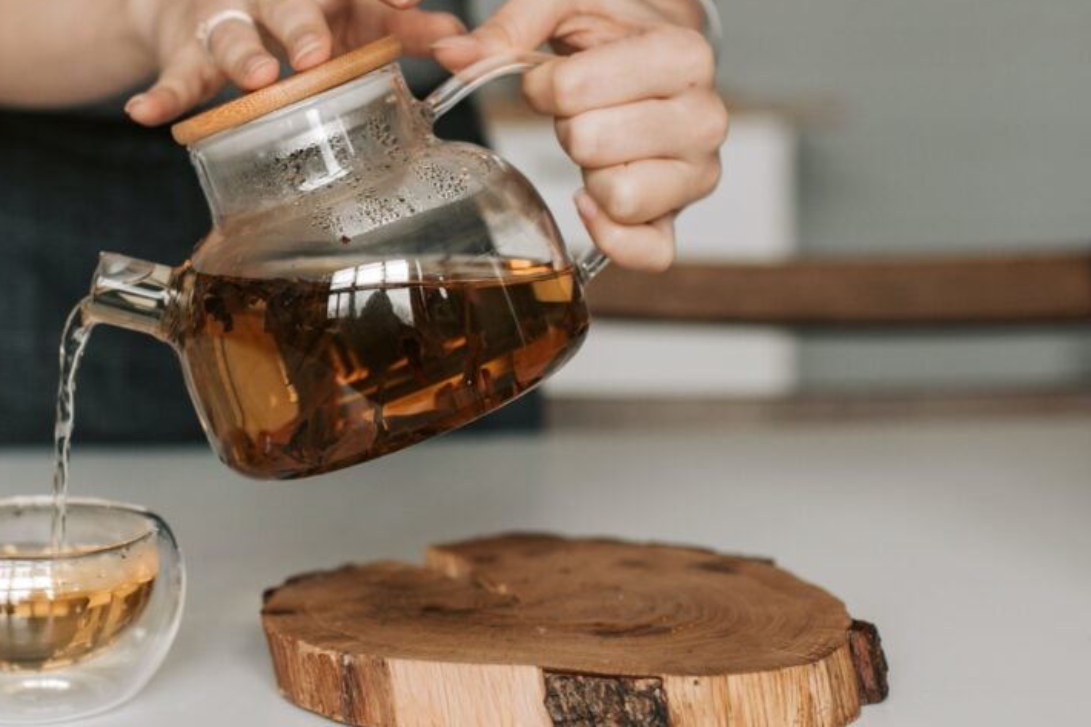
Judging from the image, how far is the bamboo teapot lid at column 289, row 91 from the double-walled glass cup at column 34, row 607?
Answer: 0.175 metres
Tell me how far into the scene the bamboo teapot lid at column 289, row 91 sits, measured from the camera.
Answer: 0.772 metres
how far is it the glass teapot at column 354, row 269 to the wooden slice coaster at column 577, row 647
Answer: 0.134 metres
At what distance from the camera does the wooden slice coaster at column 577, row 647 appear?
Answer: 0.801 metres
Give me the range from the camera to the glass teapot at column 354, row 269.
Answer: 0.779 metres
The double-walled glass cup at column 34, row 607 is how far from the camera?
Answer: 0.804 metres
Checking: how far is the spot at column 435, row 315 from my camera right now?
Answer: 0.782 metres
